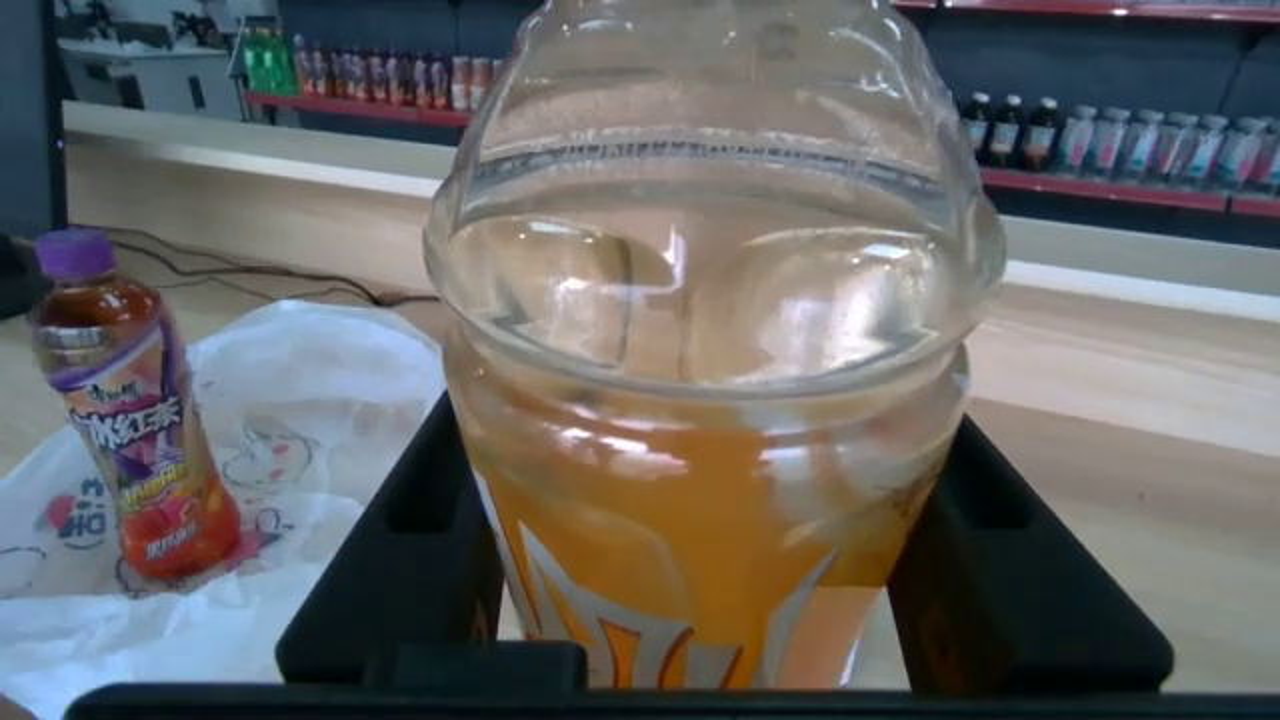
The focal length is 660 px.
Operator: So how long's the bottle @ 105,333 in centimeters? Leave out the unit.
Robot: 21.0
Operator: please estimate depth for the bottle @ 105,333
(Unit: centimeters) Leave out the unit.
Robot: 32.6
